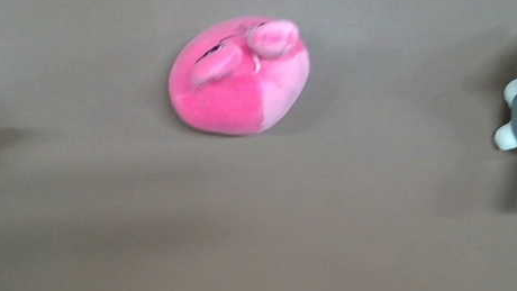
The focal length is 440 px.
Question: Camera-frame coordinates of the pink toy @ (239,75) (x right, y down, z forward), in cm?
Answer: -1.3, -9.2, 50.3

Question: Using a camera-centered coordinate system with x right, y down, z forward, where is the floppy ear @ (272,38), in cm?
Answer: 2.3, -12.5, 46.6

